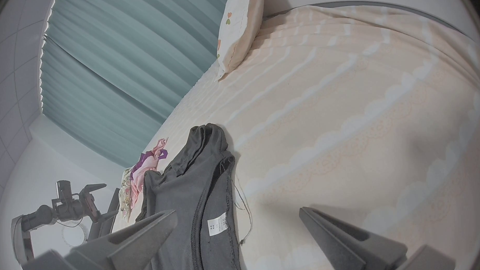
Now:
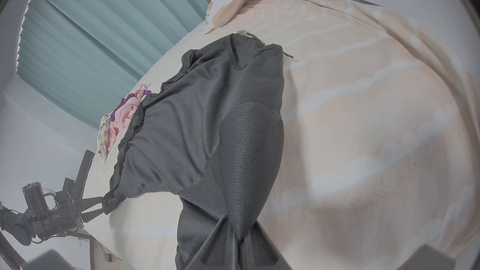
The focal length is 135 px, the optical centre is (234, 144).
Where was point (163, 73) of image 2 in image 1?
[179, 128]
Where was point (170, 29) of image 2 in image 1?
[186, 71]
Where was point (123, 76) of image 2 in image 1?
[147, 121]
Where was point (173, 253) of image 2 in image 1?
out of view
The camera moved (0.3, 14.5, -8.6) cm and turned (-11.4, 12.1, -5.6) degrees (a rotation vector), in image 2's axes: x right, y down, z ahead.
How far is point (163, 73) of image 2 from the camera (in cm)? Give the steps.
In image 1: (179, 128)
Lens distortion: too large to triangulate
Depth by eye: about 56.2 cm
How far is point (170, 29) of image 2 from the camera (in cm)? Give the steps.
In image 1: (186, 71)
Lens distortion: too large to triangulate
Depth by eye: about 107.4 cm
